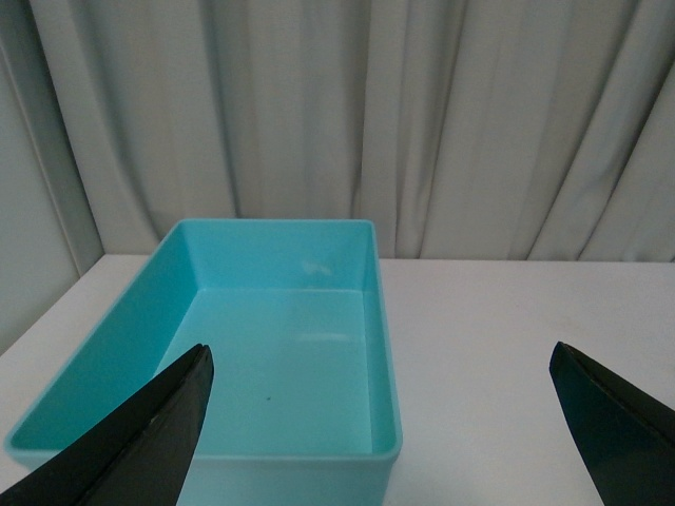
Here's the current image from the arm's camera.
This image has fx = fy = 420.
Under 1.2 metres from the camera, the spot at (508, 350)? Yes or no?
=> Yes
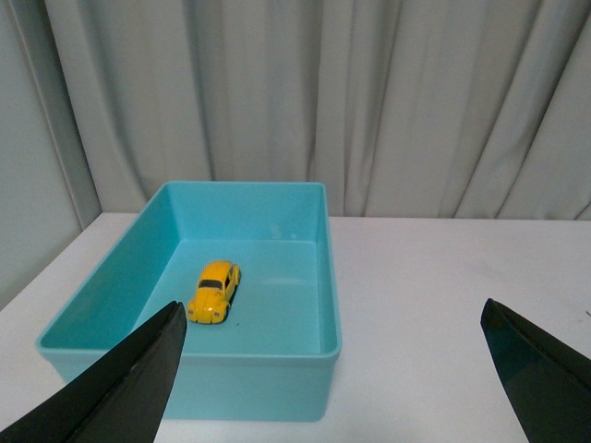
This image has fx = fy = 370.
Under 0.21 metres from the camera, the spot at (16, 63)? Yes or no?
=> No
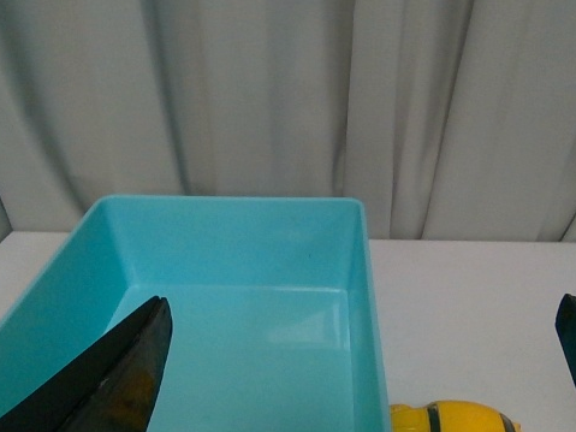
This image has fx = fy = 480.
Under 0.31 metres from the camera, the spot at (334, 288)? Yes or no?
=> No
